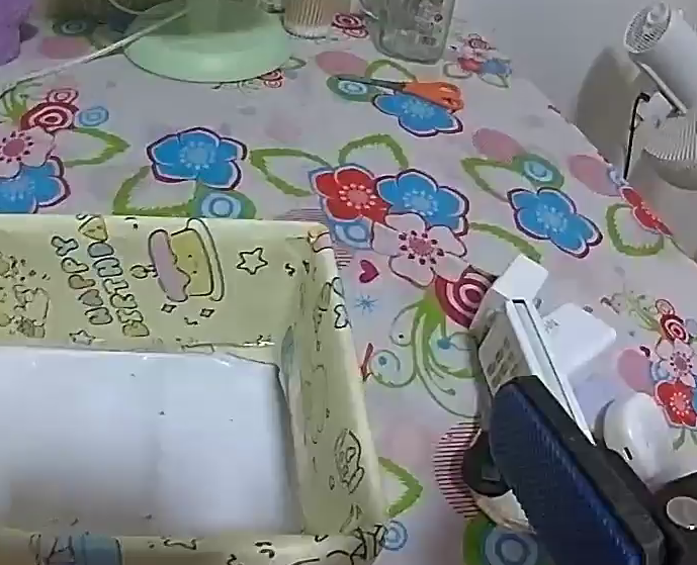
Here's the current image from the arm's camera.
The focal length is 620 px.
**Question:** Of the two, the surface at <36, 477> and the surface at <284, 159>, which one is farther back?
A. the surface at <284, 159>
B. the surface at <36, 477>
**Answer:** A

**Question:** Depth ordering question: the surface at <293, 60> in front of the surface at <546, 285> relative to the camera?
A. Yes
B. No
**Answer:** B

**Question:** the surface at <435, 120> vs the surface at <136, 119>, which is further away
A. the surface at <435, 120>
B. the surface at <136, 119>
**Answer:** A

**Question:** What's the distance from my viewpoint to the surface at <655, 317>?
A. 28 inches
B. 17 inches
C. 6 inches
D. 10 inches
**Answer:** B

